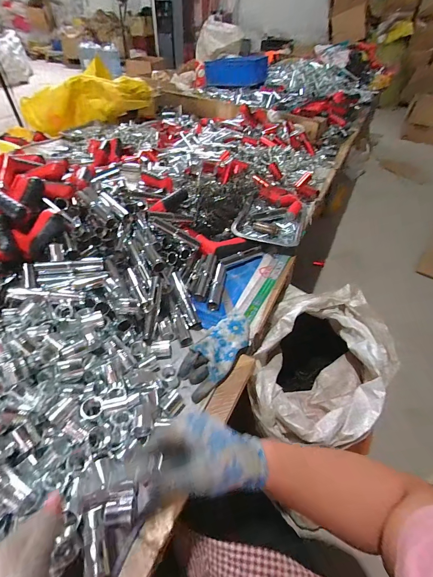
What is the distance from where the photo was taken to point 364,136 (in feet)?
7.231

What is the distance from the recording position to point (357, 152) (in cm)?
225.7

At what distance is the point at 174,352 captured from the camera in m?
0.547

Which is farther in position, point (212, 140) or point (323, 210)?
point (323, 210)

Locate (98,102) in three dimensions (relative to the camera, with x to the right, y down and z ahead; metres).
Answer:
(-0.544, -0.858, 1.307)

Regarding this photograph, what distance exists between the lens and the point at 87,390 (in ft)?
1.407

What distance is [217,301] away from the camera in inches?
23.67

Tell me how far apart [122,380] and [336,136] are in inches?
56.03

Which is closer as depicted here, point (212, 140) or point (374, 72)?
point (212, 140)

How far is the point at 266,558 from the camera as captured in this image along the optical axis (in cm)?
41.7

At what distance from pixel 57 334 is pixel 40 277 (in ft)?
0.484

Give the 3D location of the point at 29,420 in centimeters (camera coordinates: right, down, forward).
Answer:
(-25.1, 17.7, 38.2)

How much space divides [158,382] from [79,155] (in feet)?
3.517

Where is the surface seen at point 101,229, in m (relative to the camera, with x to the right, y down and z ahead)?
(-0.260, -0.134, 0.642)

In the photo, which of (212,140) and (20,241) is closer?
(20,241)

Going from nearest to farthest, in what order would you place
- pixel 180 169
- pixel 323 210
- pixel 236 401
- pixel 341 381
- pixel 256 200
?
pixel 236 401
pixel 341 381
pixel 256 200
pixel 180 169
pixel 323 210

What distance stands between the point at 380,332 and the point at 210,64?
7.332 feet

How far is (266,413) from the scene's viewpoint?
0.547 m

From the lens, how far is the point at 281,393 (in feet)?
1.834

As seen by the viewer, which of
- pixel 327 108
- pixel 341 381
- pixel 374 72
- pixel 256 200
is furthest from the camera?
pixel 374 72

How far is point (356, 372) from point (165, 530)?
483 millimetres

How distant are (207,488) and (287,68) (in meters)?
2.330

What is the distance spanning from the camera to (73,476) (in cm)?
37.4
